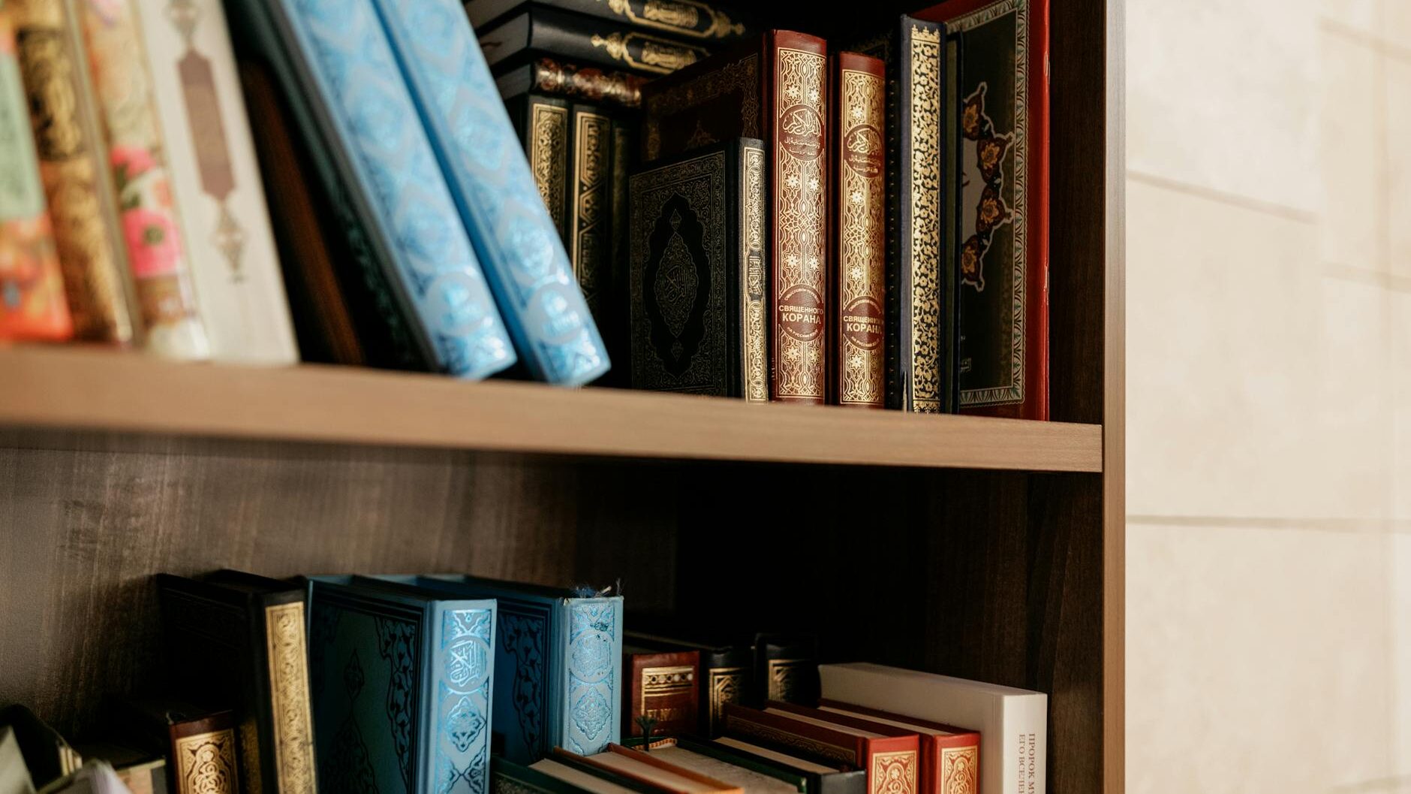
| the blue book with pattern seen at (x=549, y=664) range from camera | 44.8 in |
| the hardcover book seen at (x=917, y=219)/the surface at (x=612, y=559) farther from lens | the surface at (x=612, y=559) |
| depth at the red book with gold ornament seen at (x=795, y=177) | 43.8 in |
